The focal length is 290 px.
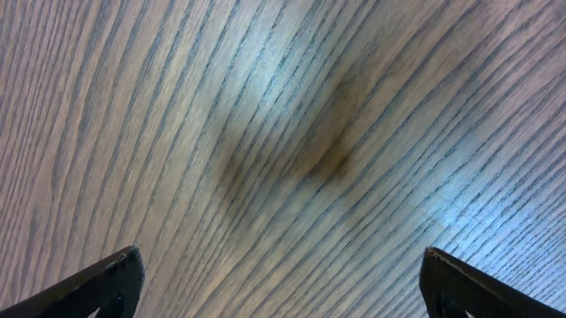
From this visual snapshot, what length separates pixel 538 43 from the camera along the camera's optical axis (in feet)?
0.374

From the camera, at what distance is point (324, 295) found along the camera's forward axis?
0.534 ft

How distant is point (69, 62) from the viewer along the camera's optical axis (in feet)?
0.489

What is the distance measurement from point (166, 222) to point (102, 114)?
6.9 cm

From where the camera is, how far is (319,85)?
5.20 inches

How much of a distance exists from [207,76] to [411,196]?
115 mm

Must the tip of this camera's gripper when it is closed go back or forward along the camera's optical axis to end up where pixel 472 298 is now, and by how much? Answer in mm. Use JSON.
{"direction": "back", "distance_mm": 25}

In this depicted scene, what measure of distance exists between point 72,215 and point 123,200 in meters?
0.040

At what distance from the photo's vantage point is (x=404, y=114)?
0.425 feet

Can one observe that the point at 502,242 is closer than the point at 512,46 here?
No

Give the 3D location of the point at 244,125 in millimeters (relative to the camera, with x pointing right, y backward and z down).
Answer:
(-18, -143, -16)

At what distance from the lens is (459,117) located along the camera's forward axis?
0.126m

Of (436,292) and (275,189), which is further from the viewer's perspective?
(275,189)

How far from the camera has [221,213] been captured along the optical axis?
159 millimetres

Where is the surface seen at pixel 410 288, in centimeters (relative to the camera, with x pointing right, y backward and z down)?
(7.0, -15.2, 7.0)

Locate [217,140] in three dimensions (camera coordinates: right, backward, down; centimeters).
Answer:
(-3.3, -14.8, -0.9)

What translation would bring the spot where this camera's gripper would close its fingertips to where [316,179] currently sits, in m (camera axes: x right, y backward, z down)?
(0.018, -0.050, -0.024)

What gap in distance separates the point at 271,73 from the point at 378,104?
52 mm

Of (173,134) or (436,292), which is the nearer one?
(436,292)

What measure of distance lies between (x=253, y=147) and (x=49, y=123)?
12.0 cm

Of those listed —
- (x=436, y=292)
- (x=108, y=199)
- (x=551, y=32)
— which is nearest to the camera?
(x=436, y=292)

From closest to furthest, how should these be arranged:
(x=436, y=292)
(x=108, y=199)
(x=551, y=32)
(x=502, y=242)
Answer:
(x=436, y=292) → (x=551, y=32) → (x=502, y=242) → (x=108, y=199)

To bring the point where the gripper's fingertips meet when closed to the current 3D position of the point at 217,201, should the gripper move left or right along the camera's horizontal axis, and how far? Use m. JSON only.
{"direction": "left", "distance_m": 0.035}

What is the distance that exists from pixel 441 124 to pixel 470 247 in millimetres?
65

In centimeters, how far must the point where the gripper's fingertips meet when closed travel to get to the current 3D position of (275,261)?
7.1

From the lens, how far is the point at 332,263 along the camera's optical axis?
15.6 centimetres

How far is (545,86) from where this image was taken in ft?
0.386
